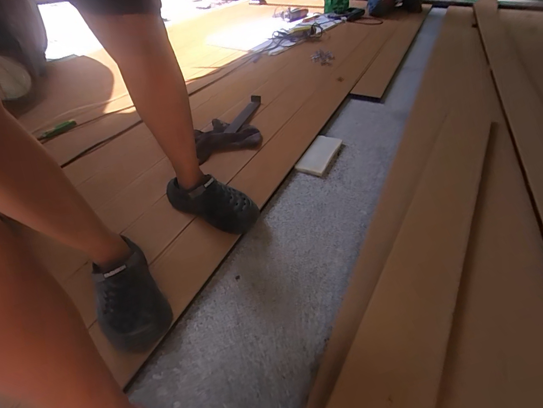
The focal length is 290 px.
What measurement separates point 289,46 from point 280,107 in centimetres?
65.8

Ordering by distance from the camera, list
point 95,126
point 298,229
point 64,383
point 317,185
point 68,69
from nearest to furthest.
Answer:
point 64,383
point 298,229
point 317,185
point 95,126
point 68,69

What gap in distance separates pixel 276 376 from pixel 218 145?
77.1 centimetres

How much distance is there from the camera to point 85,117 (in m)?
1.31

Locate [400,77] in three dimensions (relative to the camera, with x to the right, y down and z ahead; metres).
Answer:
(0.665, -0.651, 1.437)

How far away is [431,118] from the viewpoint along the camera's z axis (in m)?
1.10

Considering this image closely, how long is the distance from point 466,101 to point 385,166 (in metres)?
0.59

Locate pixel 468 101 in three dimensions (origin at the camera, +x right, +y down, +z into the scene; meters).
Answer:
(0.847, -0.440, 1.190)

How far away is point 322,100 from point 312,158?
50.9 cm

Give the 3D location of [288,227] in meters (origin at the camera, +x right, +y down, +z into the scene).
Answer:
(0.049, 0.066, 0.803)

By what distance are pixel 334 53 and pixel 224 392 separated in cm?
179.9

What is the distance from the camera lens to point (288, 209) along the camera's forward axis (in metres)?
0.85

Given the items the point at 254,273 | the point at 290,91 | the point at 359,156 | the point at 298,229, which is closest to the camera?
the point at 254,273

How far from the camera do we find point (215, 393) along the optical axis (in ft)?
1.77

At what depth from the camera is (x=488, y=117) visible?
40.70 inches

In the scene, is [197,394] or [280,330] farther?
[280,330]

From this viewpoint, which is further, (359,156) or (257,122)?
(257,122)

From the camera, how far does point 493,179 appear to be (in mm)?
893

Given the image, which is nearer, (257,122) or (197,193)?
(197,193)

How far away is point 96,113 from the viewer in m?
1.33

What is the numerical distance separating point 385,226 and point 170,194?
629 mm

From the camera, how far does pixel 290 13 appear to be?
7.392 ft

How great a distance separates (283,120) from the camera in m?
1.33
